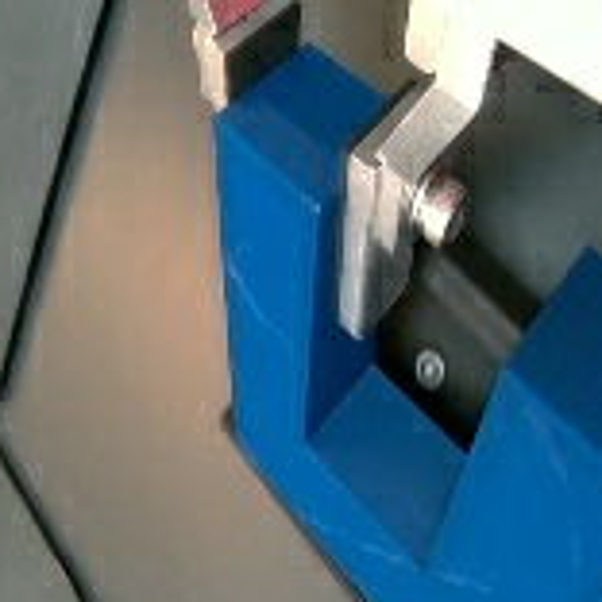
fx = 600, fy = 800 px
### depth of the point at x=268, y=395 relative to the point at x=596, y=580, how much more
[inches]
2.5

### State how much farther from the camera the point at x=210, y=557 is than the point at x=465, y=260. [inches]
3.5

### i need the depth for the point at x=48, y=542
[inches]
13.0

